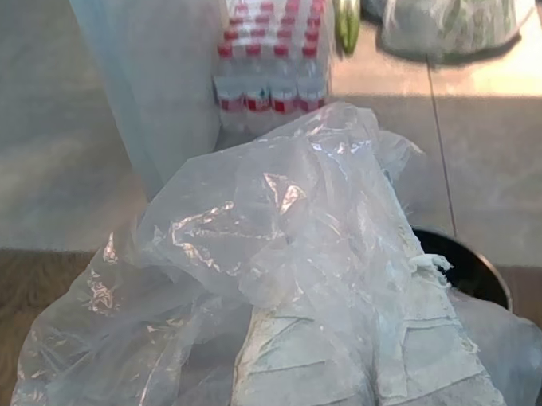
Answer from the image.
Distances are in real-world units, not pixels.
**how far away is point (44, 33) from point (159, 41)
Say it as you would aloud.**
three feet

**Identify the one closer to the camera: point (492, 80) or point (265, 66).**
point (265, 66)

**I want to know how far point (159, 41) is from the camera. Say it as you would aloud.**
three feet

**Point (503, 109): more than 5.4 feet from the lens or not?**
no

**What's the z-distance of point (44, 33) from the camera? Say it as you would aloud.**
six feet

